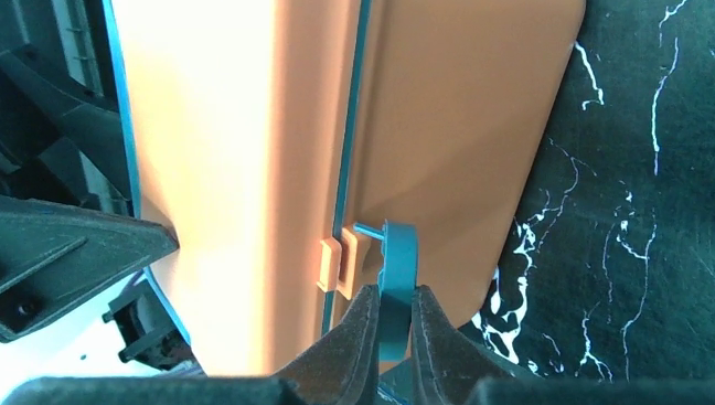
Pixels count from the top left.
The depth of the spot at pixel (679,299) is 19.5 cm.
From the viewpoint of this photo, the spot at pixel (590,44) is 20.6 cm away.
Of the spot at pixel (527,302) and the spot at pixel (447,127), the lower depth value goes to the spot at pixel (447,127).
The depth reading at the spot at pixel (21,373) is 43.6 cm.
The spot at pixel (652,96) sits 18.9 cm from the camera.
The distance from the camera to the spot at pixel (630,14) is 19.0 cm.
